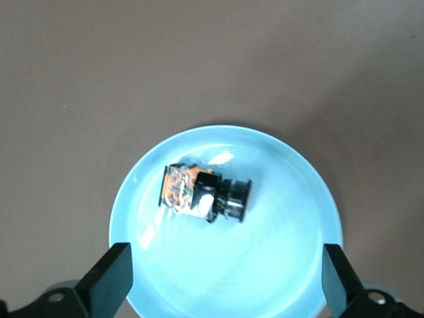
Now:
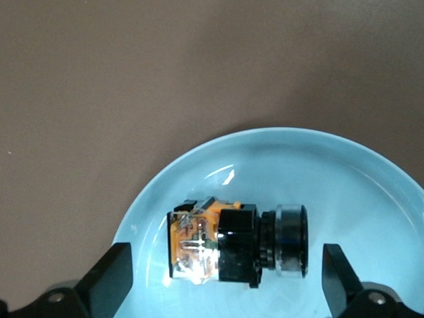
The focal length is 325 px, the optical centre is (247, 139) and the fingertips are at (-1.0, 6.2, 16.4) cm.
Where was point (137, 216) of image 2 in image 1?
[144, 165]
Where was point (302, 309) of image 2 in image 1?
[237, 242]
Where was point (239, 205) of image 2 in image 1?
[210, 171]
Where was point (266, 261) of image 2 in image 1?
[220, 208]
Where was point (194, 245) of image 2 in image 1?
[178, 189]
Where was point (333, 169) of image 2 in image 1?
[275, 161]
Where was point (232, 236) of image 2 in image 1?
[202, 188]
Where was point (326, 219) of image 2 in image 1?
[264, 190]
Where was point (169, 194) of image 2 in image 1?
[168, 155]
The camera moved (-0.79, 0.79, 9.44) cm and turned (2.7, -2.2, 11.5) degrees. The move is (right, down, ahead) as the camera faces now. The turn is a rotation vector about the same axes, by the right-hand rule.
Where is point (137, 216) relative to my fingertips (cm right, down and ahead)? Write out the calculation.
Match in image 1: (144, 165)
Lens distortion: small
Without the rotation = (144, 165) rotated by (-2.7, 2.2, -11.5) degrees = (166, 199)
Parallax in x = 166 − 137 = 29 px
Pixels from centre = 166 − 247 = -81 px
Depth = (focal length × move right − pixels from centre × move ahead) / parallax = (325 × (-0.79) − (-81) × 9.44) / 29 = (-256.75 − (-764.64)) / 29 = 507.89 / 29 = 17.5 cm
Right of the camera = (x − centre x) × depth / focal length = (137 − 247) × 17.5 / 325 = -5.9 cm
Down from the camera = (y − centre y) × depth / focal length = (216 − 139) × 17.5 / 325 = 4.1 cm
Offset = (right, down, depth) − fingertips = (-5.9, 4.1, 17.5) − (-1.0, 6.2, 16.4) = (-4.9, -2.1, 1.1) cm
Would the fingertips close on that exact spot? no
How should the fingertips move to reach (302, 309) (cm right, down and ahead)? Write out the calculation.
Match in image 1: (237, 242)
Lens distortion: small
Without the rotation = (237, 242) rotated by (-2.7, 2.2, -11.5) degrees = (272, 258)
Parallax in y = 258 − 309 = -51 px
Pixels from centre = 258 − 139 = 119 px
Depth = (focal length × move down − pixels from centre × move ahead) / parallax = (325 × 0.79 − 119 × 9.44) / (-51) = (256.75 − 1123.36) / (-51) = -866.61 / (-51) = 17.0 cm
Right of the camera = (x − centre x) × depth / focal length = (302 − 247) × 17.0 / 325 = 2.9 cm
Down from the camera = (y − centre y) × depth / focal length = (309 − 139) × 17.0 / 325 = 8.9 cm
Offset = (right, down, depth) − fingertips = (2.9, 8.9, 17.0) − (-1.0, 6.2, 16.4) = (3.9, 2.7, 0.6) cm
Would the fingertips close on that exact spot? no
